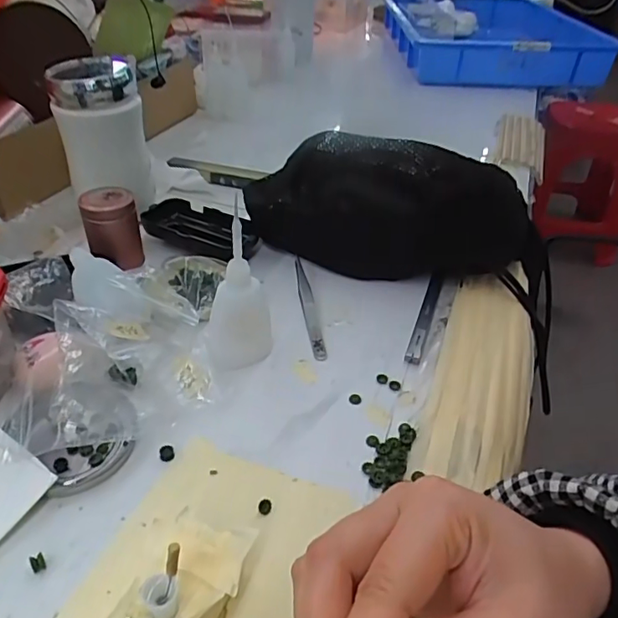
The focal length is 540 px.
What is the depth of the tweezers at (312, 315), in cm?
44.8
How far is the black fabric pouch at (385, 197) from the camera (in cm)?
49.1
